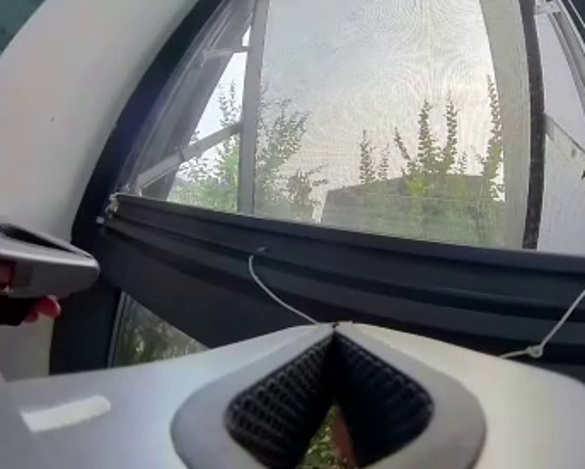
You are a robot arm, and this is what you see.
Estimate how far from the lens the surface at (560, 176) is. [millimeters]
260 mm.
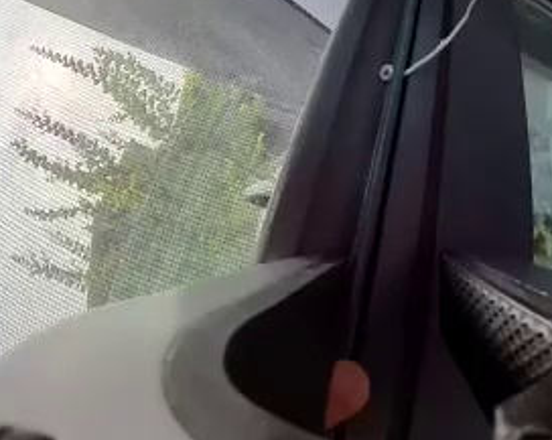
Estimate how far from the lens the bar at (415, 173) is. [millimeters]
108 mm.
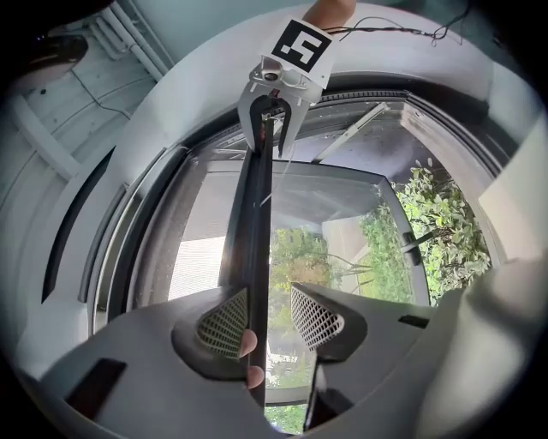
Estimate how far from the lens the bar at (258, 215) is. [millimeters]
137 mm.
